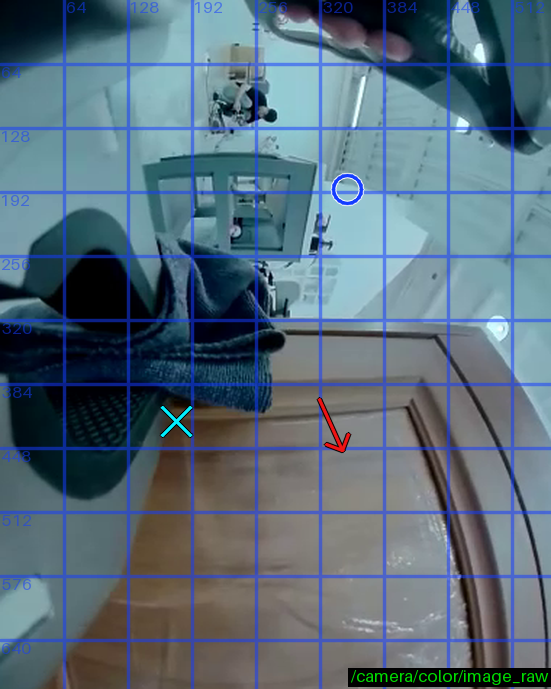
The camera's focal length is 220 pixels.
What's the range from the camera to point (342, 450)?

Point (342, 450) has a depth from the camera of 3.9 in.

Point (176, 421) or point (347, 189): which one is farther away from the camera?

Of point (176, 421) and point (347, 189), the more remote from the camera is point (347, 189).

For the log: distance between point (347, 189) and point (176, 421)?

The 3D distance between point (347, 189) and point (176, 421) comes to 131.5 in.

